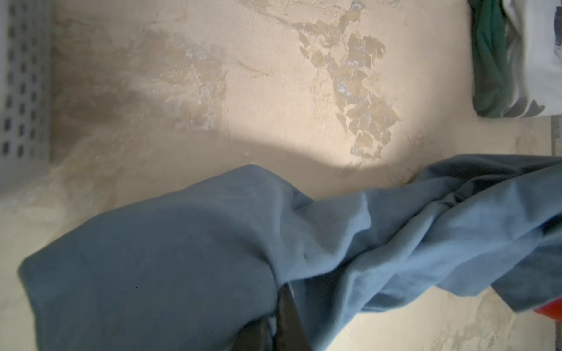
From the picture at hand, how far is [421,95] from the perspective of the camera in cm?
28.5

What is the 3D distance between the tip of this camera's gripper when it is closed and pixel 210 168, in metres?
0.12

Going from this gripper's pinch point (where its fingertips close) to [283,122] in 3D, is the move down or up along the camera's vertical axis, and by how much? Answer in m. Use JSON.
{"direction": "up", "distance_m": 0.099}

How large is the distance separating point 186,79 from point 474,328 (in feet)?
1.73

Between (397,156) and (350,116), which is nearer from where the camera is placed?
(350,116)

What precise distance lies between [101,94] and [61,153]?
51mm

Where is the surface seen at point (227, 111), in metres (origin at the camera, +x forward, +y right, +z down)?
(0.192, -0.043, -0.053)

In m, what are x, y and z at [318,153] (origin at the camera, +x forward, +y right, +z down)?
(0.225, 0.054, -0.018)

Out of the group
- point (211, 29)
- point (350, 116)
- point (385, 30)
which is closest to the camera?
point (211, 29)

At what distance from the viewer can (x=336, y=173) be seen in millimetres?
232

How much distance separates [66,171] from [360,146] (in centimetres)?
28.7

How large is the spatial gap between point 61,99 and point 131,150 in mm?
58

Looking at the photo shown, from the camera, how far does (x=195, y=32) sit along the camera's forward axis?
0.602 feet

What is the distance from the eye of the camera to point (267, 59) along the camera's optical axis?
207mm

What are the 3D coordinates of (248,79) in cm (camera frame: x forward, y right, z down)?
(19.9, -2.3, -8.6)

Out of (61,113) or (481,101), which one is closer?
(61,113)

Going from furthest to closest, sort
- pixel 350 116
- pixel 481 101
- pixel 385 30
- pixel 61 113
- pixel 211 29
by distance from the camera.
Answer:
pixel 481 101 → pixel 385 30 → pixel 350 116 → pixel 211 29 → pixel 61 113

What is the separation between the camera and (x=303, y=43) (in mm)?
221

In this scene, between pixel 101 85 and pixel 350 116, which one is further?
pixel 350 116

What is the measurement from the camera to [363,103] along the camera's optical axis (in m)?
0.25

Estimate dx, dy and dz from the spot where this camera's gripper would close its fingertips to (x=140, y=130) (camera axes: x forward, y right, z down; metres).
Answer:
(0.073, -0.110, -0.082)

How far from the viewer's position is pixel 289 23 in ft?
0.71

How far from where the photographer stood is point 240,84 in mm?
197

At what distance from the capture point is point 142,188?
16.7cm

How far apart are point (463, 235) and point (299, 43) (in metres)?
0.24

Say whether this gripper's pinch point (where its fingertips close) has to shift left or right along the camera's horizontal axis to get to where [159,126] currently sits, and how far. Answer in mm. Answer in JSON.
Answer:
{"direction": "left", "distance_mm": 97}

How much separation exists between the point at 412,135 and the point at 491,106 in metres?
0.16
